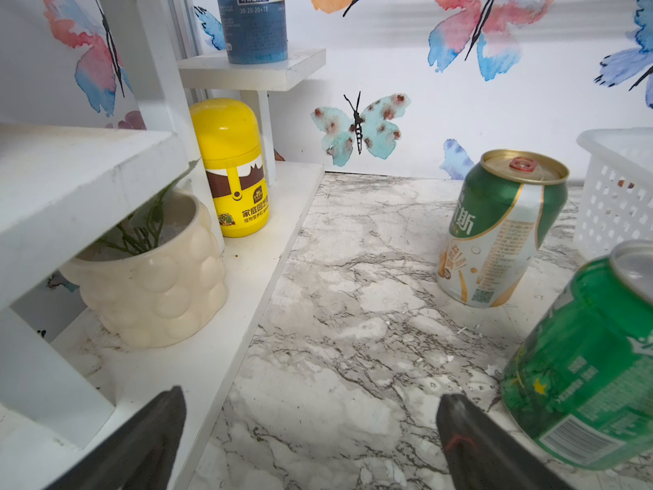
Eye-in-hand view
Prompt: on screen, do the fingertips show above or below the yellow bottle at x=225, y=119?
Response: below

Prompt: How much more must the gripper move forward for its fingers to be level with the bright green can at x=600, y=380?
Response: approximately 2.3 cm

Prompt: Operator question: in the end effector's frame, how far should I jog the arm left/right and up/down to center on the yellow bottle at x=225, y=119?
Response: left 7.6 cm, up 7.4 cm

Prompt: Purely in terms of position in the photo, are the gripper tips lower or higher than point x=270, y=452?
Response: higher

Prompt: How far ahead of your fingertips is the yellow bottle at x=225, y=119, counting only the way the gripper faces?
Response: approximately 20.8 cm

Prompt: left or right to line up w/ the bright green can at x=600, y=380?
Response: right

